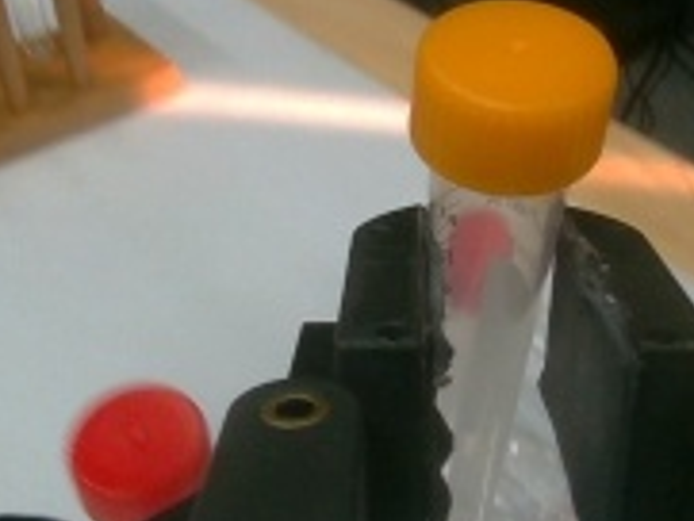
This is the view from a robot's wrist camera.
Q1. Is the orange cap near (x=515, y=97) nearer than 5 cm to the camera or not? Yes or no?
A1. no

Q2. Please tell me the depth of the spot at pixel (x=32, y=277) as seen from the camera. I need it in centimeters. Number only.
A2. 32.5

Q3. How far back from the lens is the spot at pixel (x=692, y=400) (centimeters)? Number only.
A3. 7.3

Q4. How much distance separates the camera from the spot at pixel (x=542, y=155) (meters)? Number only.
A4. 0.065

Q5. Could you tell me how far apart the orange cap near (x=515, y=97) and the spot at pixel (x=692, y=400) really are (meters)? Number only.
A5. 0.033

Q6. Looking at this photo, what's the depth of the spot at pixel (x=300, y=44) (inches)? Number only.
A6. 17.9

